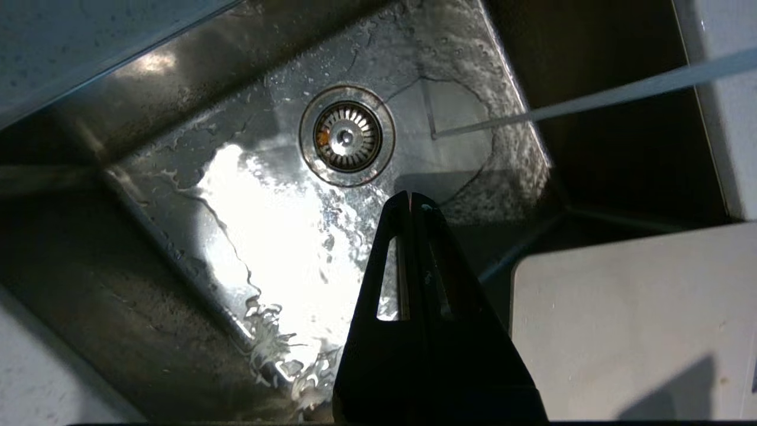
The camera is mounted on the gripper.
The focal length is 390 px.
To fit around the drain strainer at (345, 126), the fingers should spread 5in.
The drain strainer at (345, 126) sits 18in from the camera.
